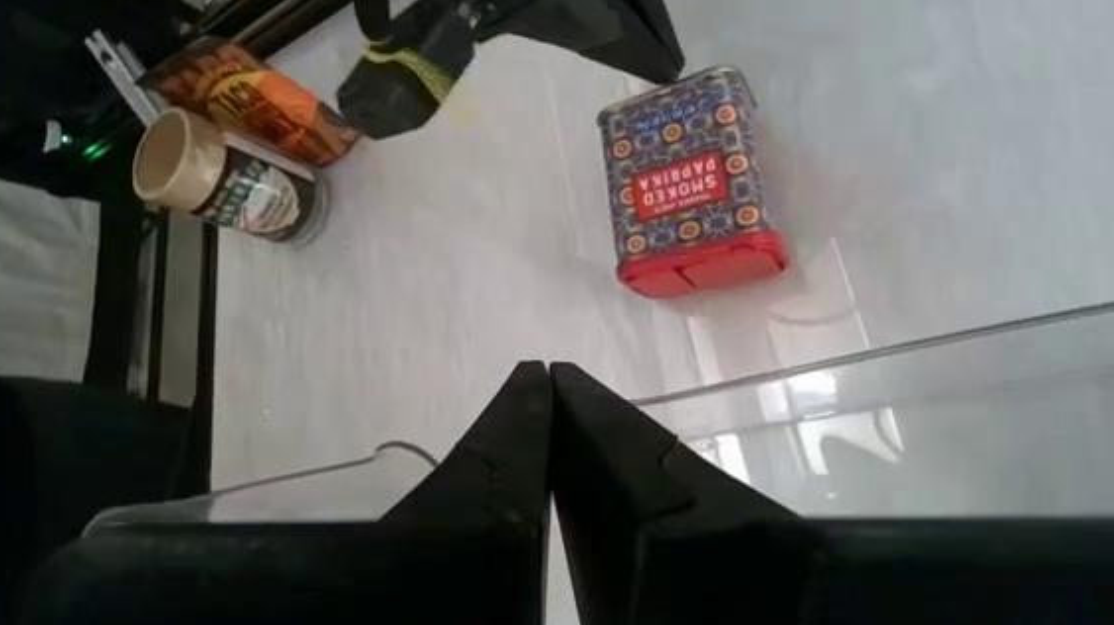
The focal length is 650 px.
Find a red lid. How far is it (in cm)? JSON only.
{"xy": [733, 260], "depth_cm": 25.3}
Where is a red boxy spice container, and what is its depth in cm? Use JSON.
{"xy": [699, 240], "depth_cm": 25.4}
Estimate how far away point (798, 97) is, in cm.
29.7
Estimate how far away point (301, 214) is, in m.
0.43
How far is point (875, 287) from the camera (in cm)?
26.2
